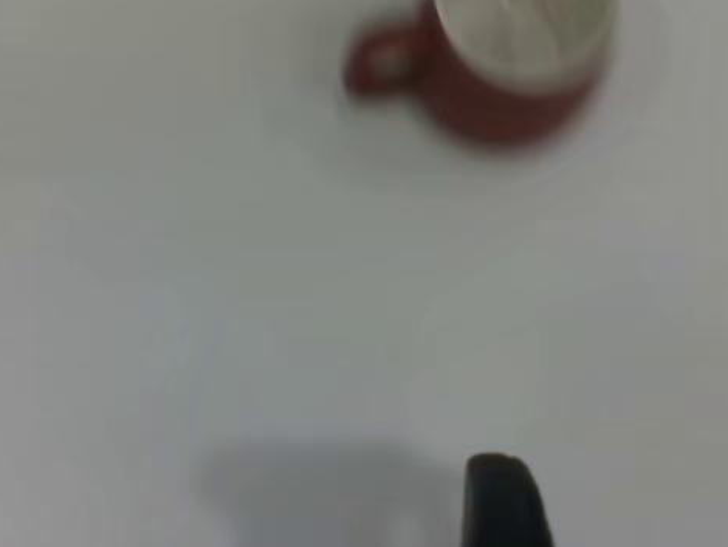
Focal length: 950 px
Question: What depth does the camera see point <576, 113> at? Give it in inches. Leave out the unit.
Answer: 18.2

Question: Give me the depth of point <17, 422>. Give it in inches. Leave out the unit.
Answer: 17.5

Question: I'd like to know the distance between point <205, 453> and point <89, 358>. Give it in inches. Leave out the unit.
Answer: 2.8

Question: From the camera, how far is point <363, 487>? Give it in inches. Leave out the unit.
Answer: 17.4

